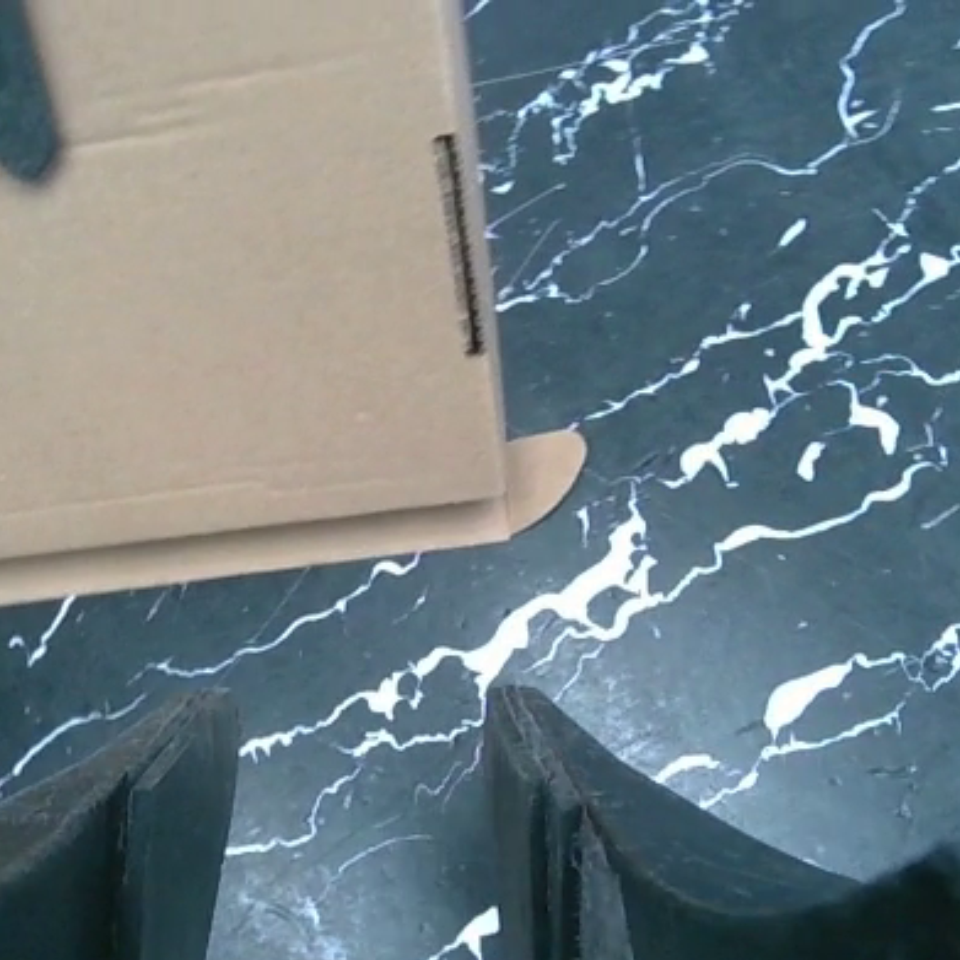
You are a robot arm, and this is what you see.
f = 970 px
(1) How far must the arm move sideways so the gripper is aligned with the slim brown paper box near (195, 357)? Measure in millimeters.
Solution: Just about 40 millimeters to the left.
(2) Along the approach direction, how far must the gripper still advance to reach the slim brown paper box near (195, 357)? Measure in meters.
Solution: 0.107 meters from the fingertips.
